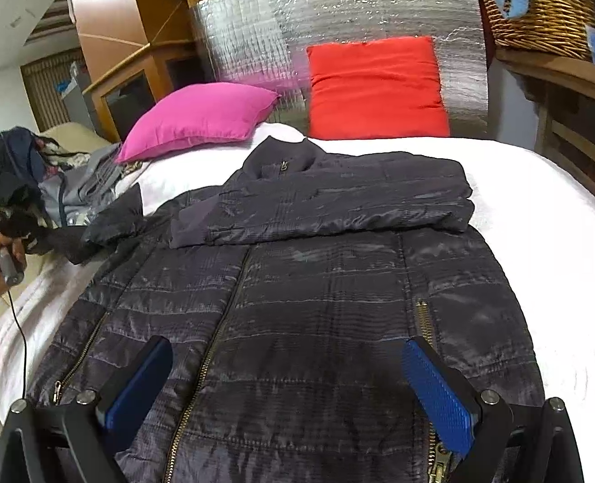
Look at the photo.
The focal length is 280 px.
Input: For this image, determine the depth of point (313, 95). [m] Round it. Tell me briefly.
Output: From the viewpoint of this photo, point (313, 95) is 0.75m away.
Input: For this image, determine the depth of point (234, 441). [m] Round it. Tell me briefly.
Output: From the viewpoint of this photo, point (234, 441) is 0.14m away.
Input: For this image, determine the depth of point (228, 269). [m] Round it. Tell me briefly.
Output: From the viewpoint of this photo, point (228, 269) is 0.30m away.
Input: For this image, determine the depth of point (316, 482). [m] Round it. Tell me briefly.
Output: From the viewpoint of this photo, point (316, 482) is 0.11m away.
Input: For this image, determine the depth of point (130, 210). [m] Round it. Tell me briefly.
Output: From the viewpoint of this photo, point (130, 210) is 0.43m away.
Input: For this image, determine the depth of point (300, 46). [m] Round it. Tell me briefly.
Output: From the viewpoint of this photo, point (300, 46) is 0.77m away.
